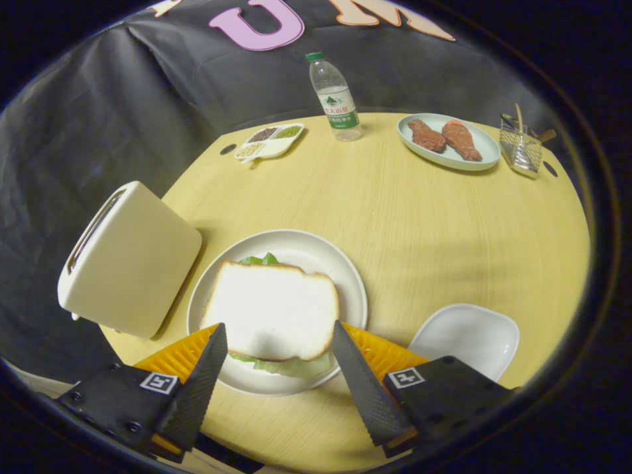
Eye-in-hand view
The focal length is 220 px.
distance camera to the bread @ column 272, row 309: 19.9 centimeters
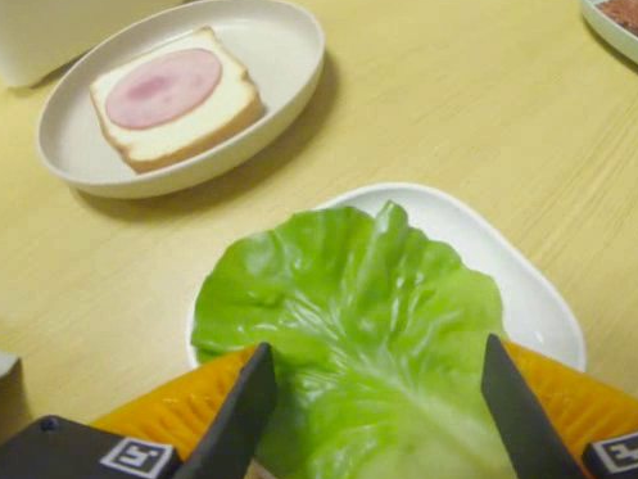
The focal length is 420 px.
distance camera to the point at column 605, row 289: 16.6 centimeters
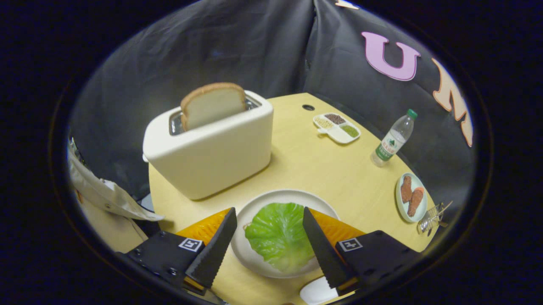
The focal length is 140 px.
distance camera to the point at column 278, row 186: 29.7 centimeters
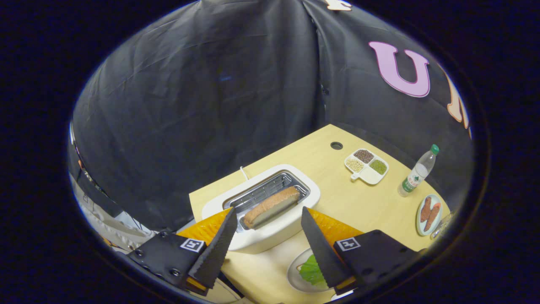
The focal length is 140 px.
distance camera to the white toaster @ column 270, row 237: 16.9 centimeters
